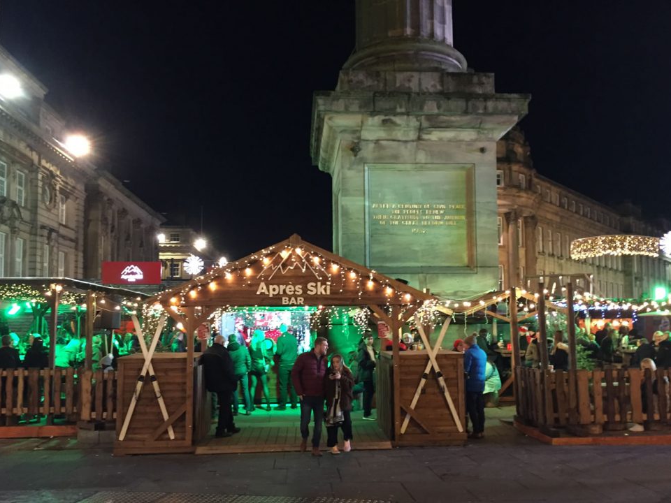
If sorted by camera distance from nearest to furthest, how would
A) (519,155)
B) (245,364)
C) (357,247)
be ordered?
(245,364) → (357,247) → (519,155)

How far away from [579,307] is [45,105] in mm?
39825

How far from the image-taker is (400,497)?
7802 millimetres

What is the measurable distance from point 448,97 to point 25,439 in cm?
1136

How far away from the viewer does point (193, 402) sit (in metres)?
10.9

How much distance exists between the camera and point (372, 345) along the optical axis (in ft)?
50.9

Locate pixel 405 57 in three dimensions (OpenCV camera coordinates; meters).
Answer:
(1.73, -4.82, 17.52)

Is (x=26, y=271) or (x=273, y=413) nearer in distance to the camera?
(x=273, y=413)

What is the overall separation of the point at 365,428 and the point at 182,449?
3340 millimetres

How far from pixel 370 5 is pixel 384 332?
9805mm

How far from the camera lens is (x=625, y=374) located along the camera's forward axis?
11.5 m

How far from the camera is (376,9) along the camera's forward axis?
18.3 m

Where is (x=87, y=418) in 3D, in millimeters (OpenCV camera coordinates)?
(-4090, 2756, 11647)

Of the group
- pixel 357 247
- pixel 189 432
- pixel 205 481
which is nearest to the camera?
pixel 205 481

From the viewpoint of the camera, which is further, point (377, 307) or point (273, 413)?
point (273, 413)

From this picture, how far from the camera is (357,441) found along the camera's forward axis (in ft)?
36.3

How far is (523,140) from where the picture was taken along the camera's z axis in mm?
65719

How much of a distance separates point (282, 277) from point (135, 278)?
36.4 m

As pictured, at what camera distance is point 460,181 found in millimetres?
17020

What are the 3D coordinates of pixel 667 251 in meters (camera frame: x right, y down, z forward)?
(12.58, -0.01, 26.64)

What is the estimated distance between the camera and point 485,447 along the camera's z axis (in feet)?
35.4

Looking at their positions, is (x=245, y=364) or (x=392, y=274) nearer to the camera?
(x=245, y=364)

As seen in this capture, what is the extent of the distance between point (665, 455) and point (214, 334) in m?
10.6
